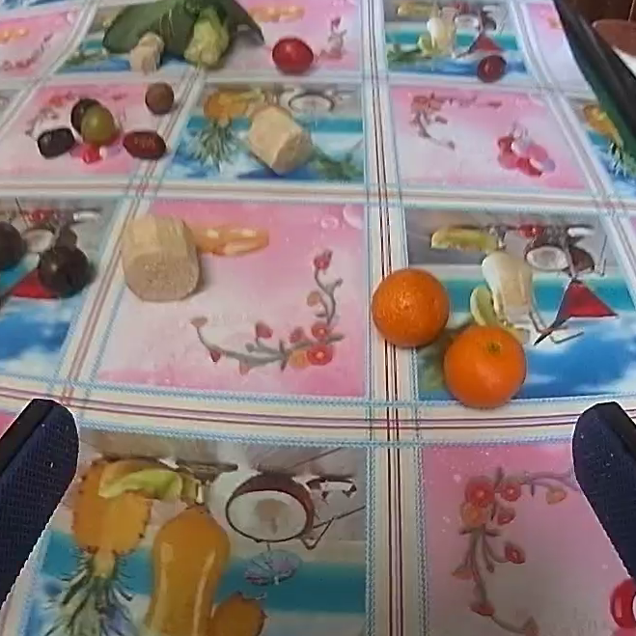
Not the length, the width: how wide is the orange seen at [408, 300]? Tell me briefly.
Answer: Maybe 3.4 cm.
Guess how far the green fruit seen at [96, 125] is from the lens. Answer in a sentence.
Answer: I'd estimate 37.7 cm.
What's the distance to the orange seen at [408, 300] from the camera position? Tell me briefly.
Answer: Depth: 25.1 cm.
